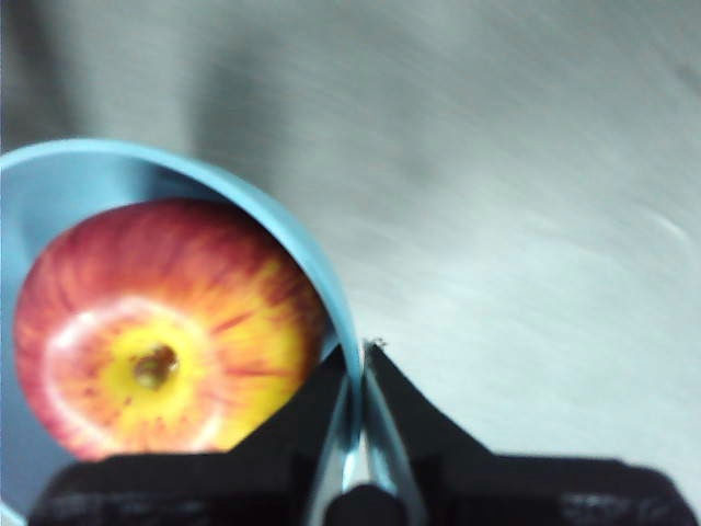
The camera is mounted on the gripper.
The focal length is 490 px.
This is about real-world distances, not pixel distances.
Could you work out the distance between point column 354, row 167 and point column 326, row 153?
0.5 in
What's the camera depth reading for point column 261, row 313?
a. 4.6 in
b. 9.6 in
a.
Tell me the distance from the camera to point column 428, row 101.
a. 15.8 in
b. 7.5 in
b.
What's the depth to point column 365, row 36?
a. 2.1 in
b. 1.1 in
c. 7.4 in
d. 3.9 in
c.
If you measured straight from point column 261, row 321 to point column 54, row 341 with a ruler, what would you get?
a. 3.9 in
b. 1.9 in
b.
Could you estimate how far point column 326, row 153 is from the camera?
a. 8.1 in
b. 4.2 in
a.
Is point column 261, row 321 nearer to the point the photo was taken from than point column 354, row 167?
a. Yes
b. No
a.
